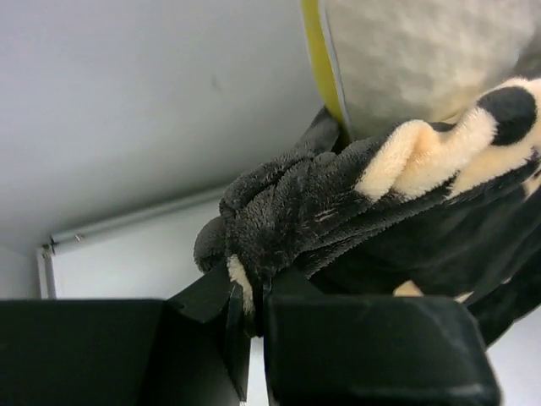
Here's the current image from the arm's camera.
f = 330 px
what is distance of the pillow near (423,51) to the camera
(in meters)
It's about 0.116m away.
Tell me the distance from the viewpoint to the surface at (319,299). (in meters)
Around 0.034m.
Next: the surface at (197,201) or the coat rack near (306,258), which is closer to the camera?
I don't see any coat rack in this image.
